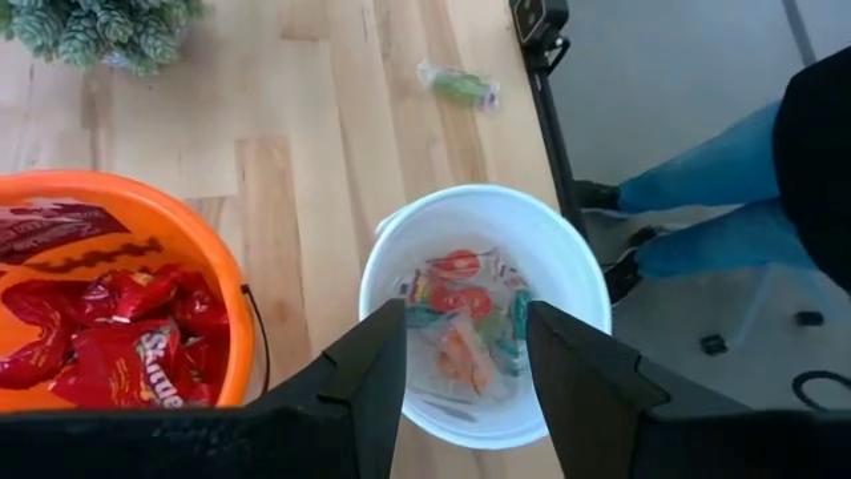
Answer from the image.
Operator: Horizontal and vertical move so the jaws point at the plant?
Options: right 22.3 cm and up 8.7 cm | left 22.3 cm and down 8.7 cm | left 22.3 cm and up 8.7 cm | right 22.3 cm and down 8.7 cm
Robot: left 22.3 cm and up 8.7 cm
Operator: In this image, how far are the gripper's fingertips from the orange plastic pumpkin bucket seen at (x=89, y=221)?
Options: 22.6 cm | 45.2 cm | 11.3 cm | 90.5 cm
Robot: 22.6 cm
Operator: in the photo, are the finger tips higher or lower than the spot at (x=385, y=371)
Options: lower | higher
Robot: higher
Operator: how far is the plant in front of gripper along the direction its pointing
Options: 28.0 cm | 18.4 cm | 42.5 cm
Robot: 18.4 cm
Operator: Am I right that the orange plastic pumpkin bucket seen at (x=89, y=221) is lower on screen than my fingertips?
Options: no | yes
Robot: no
